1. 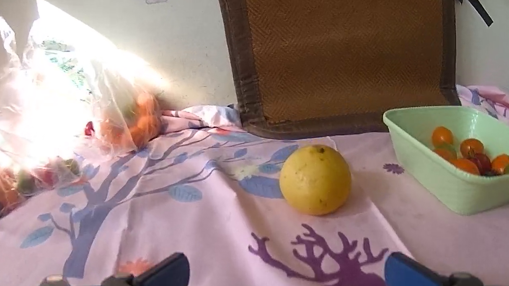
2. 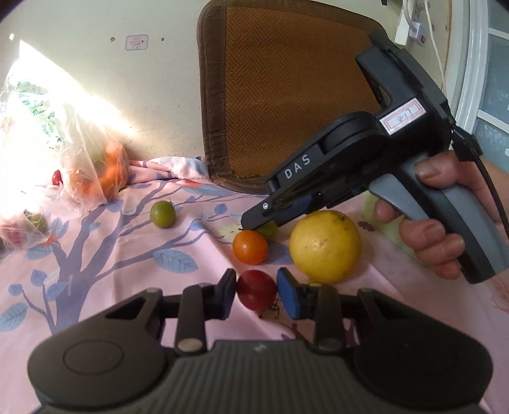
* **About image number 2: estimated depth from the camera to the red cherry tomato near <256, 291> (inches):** 5.4
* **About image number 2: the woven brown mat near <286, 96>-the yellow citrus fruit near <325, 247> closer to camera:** yellow citrus fruit
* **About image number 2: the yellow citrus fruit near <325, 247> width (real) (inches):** 2.4
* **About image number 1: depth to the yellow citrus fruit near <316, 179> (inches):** 10.1
